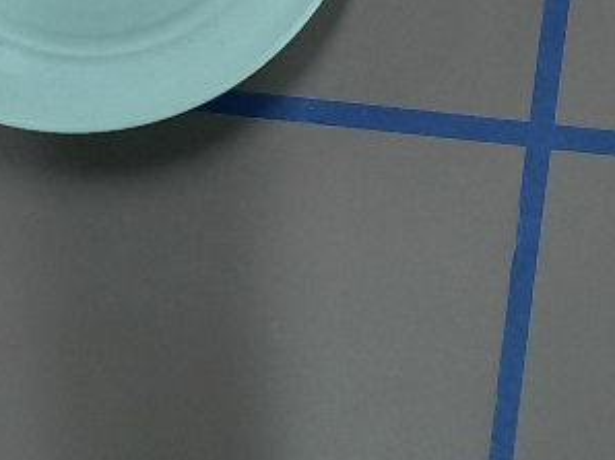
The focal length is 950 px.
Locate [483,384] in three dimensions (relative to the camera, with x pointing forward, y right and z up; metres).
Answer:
(0.396, 0.073, -0.064)

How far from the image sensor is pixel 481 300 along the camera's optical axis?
1.287 ft

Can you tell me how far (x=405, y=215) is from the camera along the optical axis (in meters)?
0.390

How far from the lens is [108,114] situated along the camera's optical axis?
14.28 inches

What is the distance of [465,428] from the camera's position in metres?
0.398

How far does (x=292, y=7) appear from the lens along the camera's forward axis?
1.178 feet

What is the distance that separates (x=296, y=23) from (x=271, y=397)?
0.505ft

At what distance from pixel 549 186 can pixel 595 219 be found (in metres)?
0.023

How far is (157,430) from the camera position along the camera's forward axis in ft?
1.319

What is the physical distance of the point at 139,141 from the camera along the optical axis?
390 mm

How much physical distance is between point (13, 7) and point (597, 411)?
0.289m

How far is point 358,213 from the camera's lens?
1.281 ft

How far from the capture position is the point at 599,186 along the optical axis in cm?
38.6

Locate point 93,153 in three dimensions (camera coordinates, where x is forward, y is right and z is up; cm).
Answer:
(39.1, -8.8, 3.1)

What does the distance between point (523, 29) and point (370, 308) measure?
0.129 meters

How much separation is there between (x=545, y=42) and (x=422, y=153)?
0.220 ft

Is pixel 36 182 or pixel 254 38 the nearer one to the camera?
pixel 254 38

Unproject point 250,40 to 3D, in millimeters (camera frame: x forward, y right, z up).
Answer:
(363, -22, 73)

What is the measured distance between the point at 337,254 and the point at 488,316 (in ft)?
0.220

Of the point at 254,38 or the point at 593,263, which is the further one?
the point at 593,263
